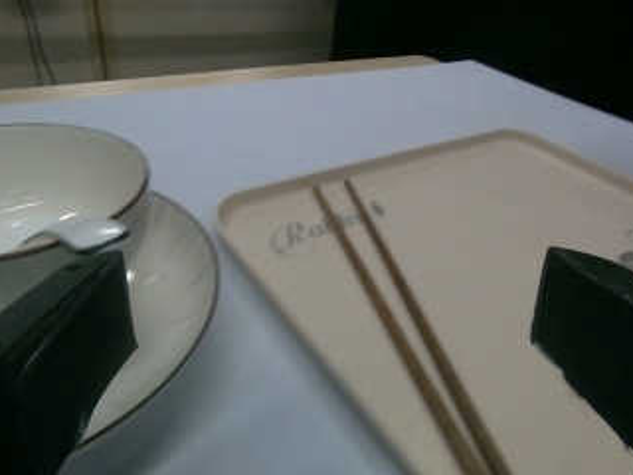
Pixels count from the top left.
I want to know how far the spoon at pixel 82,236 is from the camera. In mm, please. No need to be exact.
130
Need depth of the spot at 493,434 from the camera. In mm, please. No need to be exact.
199
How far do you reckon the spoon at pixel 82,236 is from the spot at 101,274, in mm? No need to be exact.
63
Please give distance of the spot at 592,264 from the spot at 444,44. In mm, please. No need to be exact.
1164
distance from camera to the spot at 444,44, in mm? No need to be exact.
1102
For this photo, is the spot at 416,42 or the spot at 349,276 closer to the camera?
spot at 349,276
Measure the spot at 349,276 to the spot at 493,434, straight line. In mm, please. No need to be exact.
111
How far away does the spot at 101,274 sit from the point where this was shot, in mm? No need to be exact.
77
